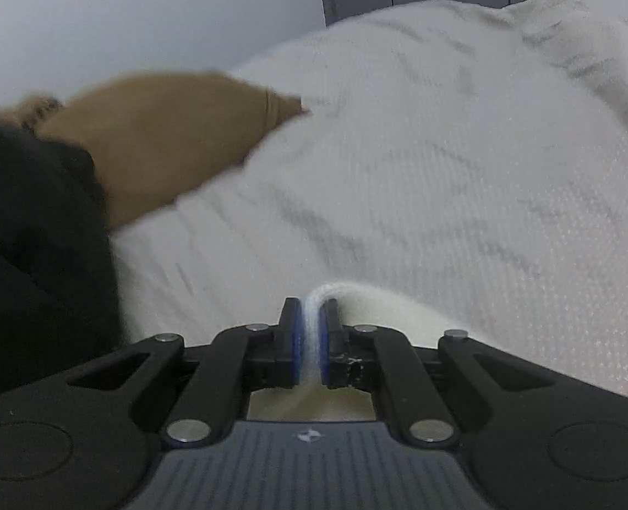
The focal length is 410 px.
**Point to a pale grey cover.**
(477, 175)

